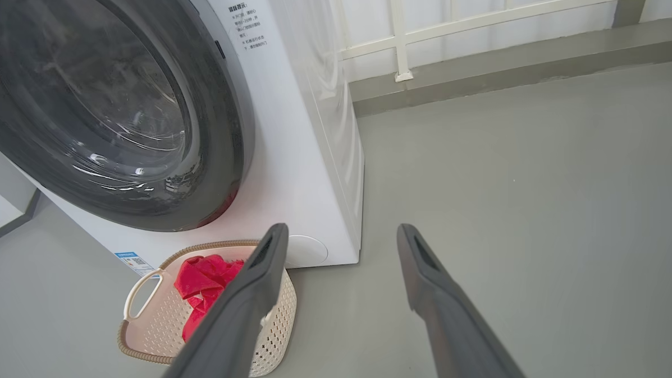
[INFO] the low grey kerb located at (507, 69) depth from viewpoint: 104.9 cm.
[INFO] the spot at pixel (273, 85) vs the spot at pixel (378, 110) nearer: The spot at pixel (273, 85).
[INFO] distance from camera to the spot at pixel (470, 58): 122.0 cm.
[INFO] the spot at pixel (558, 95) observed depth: 95.1 cm.
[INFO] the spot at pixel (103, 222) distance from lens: 58.1 cm.
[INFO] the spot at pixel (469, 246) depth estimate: 58.2 cm.
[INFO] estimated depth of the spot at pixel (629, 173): 61.5 cm.
